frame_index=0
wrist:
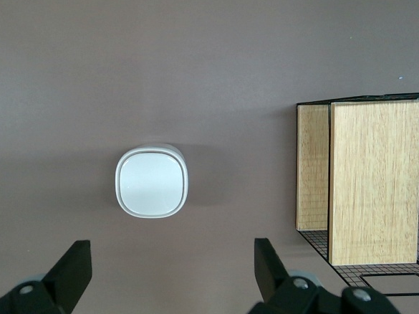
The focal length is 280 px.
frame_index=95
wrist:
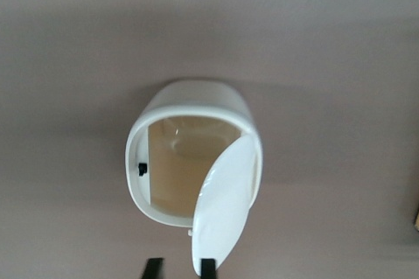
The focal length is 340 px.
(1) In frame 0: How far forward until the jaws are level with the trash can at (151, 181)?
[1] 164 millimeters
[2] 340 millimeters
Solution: [2]
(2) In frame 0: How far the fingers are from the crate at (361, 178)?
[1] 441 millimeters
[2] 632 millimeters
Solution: [1]
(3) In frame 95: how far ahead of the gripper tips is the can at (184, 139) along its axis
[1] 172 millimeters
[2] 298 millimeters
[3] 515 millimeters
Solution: [2]
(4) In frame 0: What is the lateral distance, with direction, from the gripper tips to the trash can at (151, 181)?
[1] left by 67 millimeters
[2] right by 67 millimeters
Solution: [1]
